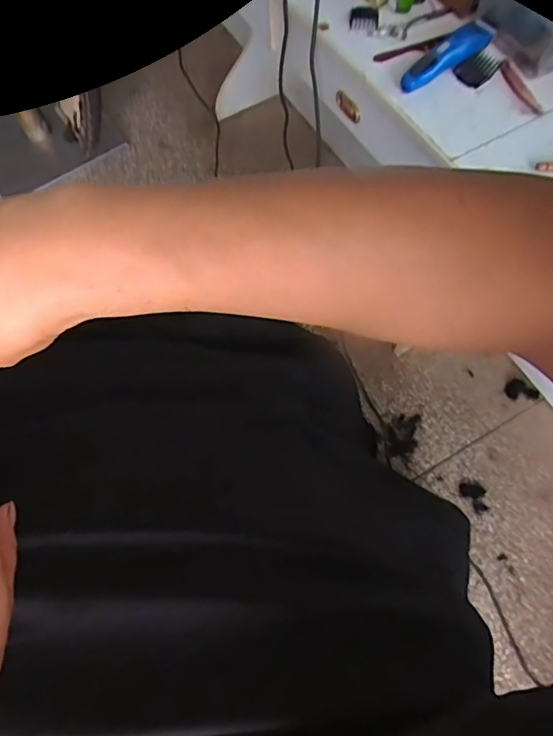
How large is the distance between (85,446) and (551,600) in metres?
1.121

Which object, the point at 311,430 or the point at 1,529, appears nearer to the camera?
the point at 1,529

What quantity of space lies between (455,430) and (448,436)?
0.085 ft

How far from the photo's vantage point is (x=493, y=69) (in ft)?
2.565

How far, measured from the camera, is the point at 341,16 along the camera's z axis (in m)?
0.848

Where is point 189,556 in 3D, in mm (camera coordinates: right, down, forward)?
(-78, 168, 452)

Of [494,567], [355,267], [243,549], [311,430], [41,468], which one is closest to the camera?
[355,267]

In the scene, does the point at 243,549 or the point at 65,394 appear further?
the point at 65,394

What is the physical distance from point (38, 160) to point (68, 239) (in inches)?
72.04

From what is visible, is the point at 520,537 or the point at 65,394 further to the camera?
the point at 520,537

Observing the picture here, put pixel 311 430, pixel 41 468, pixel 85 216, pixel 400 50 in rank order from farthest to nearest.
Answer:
pixel 400 50 > pixel 311 430 > pixel 41 468 > pixel 85 216

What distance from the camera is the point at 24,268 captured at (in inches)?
6.91

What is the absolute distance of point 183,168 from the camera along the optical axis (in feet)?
5.600

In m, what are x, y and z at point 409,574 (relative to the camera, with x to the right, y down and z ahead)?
(0.159, 0.248, 0.610)

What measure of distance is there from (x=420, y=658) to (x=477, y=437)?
36.12 inches

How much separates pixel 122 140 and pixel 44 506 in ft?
4.857

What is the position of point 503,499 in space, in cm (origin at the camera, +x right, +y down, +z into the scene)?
(56.6, 32.8, 126.4)

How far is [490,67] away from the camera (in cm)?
78.5

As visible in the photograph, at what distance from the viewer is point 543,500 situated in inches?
49.17

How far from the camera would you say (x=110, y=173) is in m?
1.754

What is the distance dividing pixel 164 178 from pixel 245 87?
415mm

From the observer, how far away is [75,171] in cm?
170.9

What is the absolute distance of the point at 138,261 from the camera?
17.6cm
